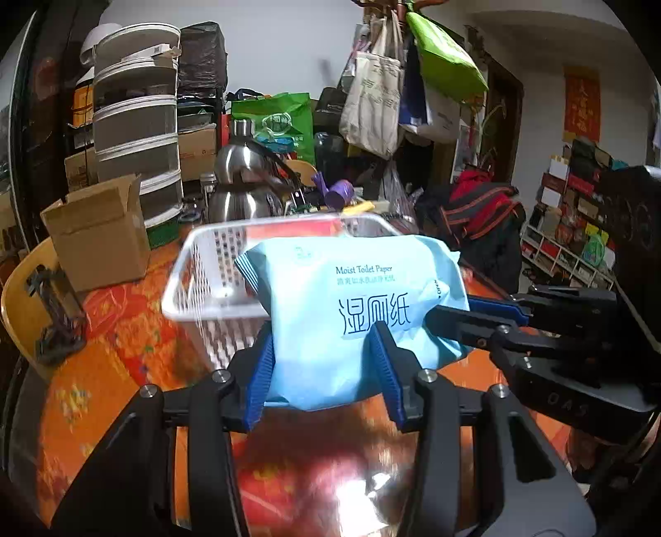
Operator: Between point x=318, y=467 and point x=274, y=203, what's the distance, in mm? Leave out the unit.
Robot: 460
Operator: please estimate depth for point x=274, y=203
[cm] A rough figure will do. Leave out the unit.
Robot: 50
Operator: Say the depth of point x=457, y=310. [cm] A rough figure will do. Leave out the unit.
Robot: 13
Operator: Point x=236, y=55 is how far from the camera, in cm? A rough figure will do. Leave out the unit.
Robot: 99
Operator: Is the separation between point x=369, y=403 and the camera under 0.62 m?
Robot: yes
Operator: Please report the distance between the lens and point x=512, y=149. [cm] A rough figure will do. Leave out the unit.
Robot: 224
